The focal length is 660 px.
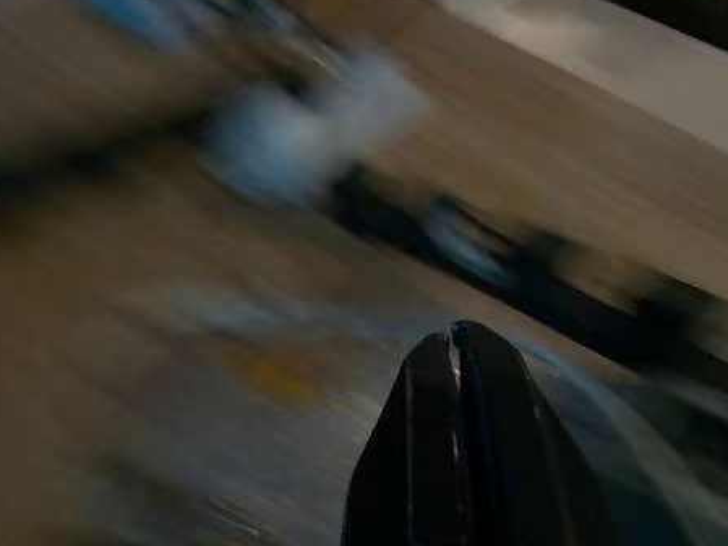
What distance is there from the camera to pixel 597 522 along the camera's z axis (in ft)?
0.232

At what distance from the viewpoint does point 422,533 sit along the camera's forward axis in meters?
0.066

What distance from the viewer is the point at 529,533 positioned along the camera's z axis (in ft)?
0.216

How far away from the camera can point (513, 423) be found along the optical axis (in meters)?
0.078

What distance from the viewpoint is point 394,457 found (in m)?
0.076

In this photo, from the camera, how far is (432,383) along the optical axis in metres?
0.086

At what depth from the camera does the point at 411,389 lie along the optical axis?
85 mm

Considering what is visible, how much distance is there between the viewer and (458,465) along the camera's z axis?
2.92 inches

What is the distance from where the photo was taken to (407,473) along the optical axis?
7.2cm
